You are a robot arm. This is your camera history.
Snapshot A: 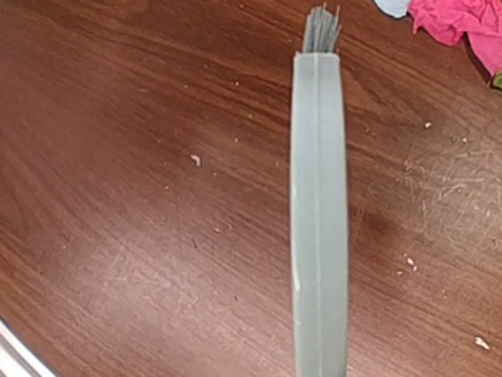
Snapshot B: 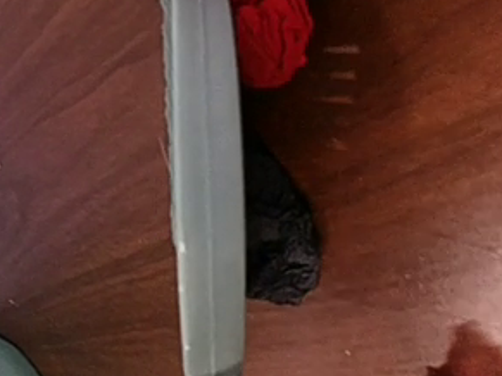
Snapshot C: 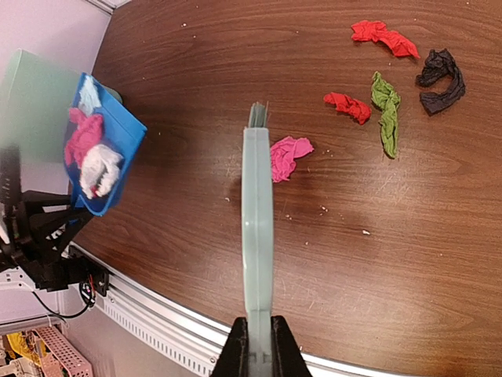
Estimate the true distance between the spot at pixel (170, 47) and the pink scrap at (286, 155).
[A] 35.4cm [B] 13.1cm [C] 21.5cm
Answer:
[A]
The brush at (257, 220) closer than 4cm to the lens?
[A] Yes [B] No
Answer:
[B]
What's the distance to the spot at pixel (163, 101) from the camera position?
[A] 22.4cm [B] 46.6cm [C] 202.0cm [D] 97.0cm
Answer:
[B]
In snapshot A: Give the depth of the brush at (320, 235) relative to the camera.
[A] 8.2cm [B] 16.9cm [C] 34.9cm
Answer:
[A]
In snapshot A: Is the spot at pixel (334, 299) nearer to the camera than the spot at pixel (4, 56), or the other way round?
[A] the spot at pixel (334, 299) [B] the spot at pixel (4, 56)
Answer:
[A]
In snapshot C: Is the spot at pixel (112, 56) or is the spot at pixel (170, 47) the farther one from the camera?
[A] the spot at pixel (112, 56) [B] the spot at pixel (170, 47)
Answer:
[A]
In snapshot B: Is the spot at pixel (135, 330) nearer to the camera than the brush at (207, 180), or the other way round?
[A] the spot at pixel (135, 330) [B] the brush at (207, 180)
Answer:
[B]
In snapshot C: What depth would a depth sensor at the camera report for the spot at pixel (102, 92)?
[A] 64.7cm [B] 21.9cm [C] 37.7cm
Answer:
[B]
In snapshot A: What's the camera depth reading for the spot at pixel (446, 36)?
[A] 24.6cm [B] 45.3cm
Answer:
[A]
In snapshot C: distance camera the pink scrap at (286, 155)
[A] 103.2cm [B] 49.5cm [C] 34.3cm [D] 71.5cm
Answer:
[C]
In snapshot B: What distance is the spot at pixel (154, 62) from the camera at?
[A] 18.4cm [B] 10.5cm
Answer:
[A]
